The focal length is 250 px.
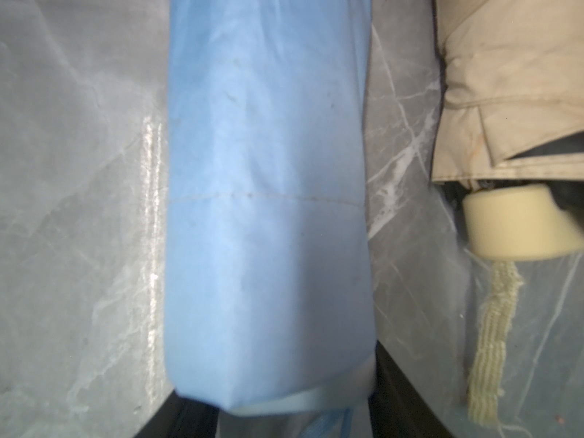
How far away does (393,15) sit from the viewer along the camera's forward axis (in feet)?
0.38

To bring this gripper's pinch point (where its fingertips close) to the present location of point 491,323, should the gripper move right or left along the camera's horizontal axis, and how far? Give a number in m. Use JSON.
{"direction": "right", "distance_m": 0.073}

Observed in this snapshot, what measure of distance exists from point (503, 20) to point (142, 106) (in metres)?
0.14

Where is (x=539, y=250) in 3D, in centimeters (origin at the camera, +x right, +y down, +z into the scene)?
(8.2, 1.0, 8.0)

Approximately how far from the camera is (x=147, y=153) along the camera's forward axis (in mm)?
99

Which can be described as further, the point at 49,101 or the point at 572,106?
the point at 49,101

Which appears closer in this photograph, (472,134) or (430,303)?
(472,134)

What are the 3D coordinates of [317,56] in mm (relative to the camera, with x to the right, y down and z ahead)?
(7, -42, 68)

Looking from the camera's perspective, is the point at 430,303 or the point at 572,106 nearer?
the point at 572,106

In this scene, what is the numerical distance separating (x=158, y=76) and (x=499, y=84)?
128 mm

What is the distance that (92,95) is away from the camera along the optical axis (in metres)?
0.10

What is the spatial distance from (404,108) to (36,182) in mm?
155

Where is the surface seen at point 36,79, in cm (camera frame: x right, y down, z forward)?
(-9.8, -5.0, 9.5)

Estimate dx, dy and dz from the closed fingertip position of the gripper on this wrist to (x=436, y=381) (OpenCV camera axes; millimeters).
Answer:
(64, 20, 16)

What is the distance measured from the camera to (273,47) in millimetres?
63

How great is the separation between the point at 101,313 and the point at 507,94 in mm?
163

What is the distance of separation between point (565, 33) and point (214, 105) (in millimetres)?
110

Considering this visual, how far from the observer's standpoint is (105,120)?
9.7 centimetres

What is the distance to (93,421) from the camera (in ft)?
0.31

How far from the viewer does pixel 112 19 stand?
0.10m

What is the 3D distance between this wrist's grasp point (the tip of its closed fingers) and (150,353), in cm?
5.7

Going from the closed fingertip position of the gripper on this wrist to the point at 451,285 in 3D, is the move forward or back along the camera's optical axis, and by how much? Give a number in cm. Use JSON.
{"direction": "forward", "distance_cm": 1.8}

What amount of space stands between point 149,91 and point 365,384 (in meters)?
0.13

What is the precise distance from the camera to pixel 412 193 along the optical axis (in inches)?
4.45

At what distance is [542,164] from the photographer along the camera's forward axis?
0.240ft
